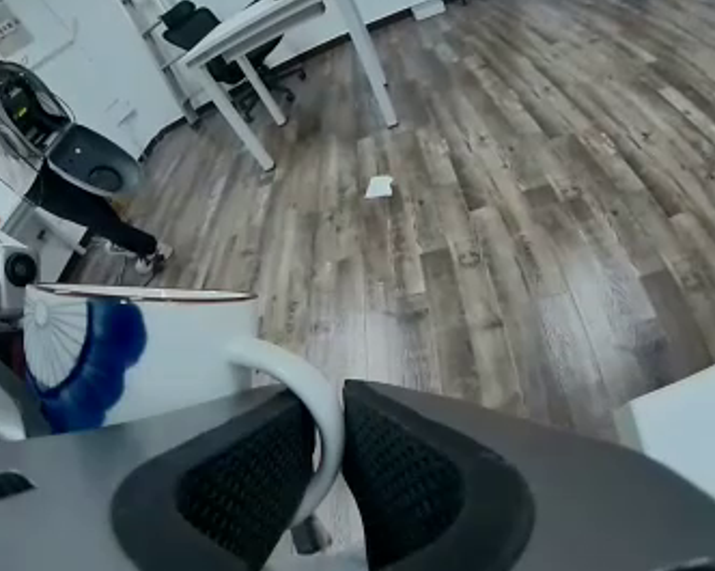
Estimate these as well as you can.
Q1. Okay, the handle at (332, 427) versus the spot at pixel (401, 74): which one's closer to the camera?
A1. handle at (332, 427)

Q2. For this image, determine the depth of the spot at pixel (93, 67). Give it in metres. Just the number.
A2. 2.33

Q3. Estimate the distance between the camera and the spot at pixel (91, 281). Give it in metres. Just the number.
A3. 1.97

Q4. The spot at pixel (569, 104) or the spot at pixel (199, 251): which one is nearer the camera?
A4. spot at pixel (569, 104)

Q5. Guess how far the spot at pixel (309, 207) is from the lens. Give it in metres. Just the number.
A5. 1.45

Q6. Between the spot at pixel (91, 281) and the handle at (332, 427), what's the distance? Give it in metres. Just the number.
A6. 2.68

Q7. For this image, determine the depth of the spot at pixel (188, 100). Give it in metres. Just the number.
A7. 2.78

Q8. Please determine how far apart the spot at pixel (199, 251) and the spot at pixel (569, 104) are. Give it in metres. Just the number.
A8. 1.94

